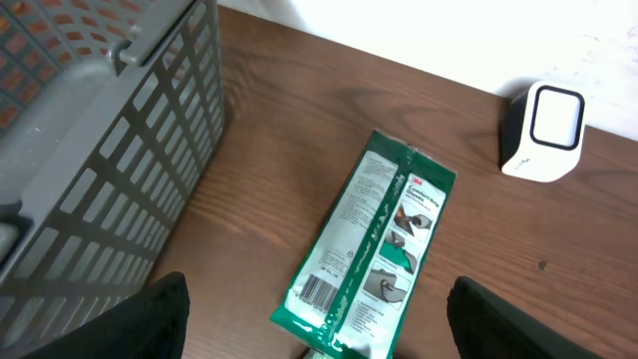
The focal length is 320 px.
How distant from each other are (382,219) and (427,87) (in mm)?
252

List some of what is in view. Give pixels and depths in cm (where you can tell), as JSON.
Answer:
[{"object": "scanner", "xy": [543, 132], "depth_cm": 44.1}, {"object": "grey mesh basket", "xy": [90, 150]}, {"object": "packet", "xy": [369, 253], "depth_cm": 39.6}]

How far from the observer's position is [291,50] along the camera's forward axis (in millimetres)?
527

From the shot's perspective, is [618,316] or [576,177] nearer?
[618,316]

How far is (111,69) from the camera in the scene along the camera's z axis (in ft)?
0.54

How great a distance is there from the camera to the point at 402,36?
501 millimetres

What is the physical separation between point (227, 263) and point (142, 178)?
18.9 cm

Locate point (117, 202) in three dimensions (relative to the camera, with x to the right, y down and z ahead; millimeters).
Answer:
(-139, 16, 218)

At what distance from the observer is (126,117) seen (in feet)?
0.61

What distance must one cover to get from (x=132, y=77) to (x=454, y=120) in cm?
46.7

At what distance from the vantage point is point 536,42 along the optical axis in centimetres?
44.4

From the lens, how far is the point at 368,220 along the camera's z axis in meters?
0.41

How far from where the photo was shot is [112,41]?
41.2 centimetres

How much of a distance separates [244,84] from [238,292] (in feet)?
0.98

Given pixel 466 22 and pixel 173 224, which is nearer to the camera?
pixel 173 224

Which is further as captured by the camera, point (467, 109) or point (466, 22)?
point (467, 109)

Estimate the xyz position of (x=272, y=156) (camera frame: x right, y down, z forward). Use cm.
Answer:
(-6.8, -3.3, 45.5)

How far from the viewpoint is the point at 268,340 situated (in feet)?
1.22
